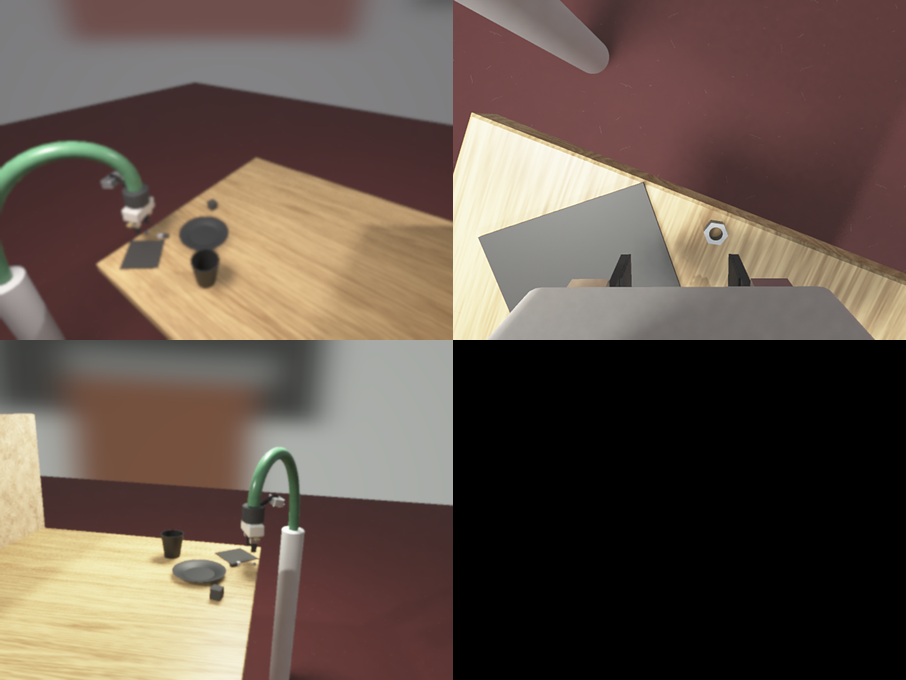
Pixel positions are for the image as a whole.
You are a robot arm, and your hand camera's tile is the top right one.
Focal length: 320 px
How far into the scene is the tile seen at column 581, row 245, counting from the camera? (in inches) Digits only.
7.9

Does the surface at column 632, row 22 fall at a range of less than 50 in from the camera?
Yes

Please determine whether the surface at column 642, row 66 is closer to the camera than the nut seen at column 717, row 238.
No

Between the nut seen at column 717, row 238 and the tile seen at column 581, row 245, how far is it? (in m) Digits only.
0.084

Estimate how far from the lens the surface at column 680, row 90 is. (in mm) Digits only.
875

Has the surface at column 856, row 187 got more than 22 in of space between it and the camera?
Yes

